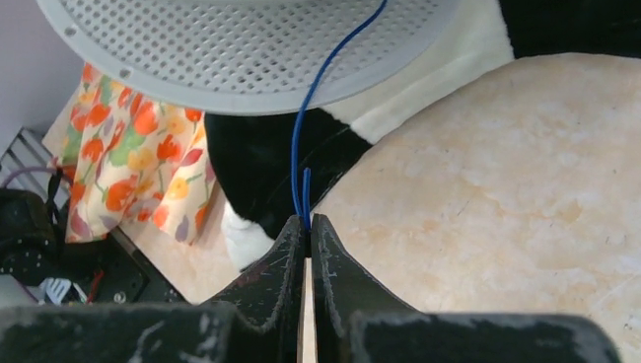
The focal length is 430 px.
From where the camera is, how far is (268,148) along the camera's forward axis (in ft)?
1.26

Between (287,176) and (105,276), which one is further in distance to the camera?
(105,276)

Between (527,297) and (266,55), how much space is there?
0.29 metres

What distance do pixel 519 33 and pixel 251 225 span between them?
0.29 metres

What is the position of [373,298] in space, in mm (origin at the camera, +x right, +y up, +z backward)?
(10, -21, -79)

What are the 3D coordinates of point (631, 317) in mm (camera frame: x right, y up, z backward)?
(225, -98, -308)

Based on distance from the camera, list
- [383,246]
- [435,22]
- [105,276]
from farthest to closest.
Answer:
[105,276] → [383,246] → [435,22]

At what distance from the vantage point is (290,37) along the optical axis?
16.5 centimetres

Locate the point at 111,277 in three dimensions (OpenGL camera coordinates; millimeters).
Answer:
(-251, -115, -516)

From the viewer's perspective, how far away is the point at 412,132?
41.5 centimetres

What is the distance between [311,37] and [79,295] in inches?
20.46

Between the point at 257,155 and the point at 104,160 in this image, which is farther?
the point at 104,160

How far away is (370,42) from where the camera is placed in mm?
169

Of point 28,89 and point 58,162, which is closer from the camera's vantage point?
point 58,162

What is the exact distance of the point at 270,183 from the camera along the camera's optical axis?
0.42m

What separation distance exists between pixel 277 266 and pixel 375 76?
9.9 cm

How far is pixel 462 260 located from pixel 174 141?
0.33 m

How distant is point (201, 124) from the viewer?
46.2 centimetres

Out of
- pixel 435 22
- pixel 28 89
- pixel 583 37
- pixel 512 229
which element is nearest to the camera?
pixel 435 22

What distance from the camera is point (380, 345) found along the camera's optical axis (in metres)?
0.03

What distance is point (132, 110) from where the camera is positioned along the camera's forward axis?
490 mm

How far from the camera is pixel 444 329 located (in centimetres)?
3.3

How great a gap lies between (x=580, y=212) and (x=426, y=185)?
0.411ft
